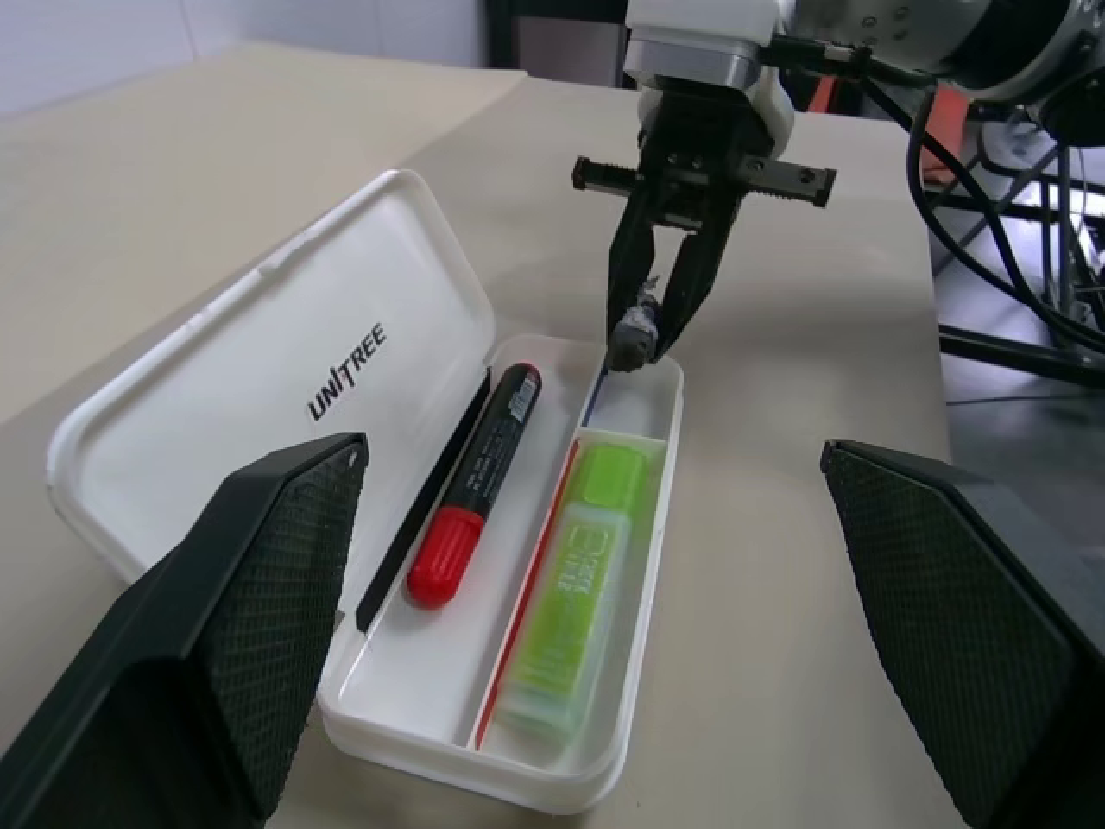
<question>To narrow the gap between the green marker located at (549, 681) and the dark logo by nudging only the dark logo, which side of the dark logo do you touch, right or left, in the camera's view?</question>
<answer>Left.</answer>
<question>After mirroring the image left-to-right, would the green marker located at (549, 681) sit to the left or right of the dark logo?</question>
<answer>Left.</answer>
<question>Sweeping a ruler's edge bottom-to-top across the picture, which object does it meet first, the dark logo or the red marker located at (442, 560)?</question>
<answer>The red marker.</answer>
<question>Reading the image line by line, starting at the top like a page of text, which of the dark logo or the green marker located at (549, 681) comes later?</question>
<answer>The green marker.</answer>
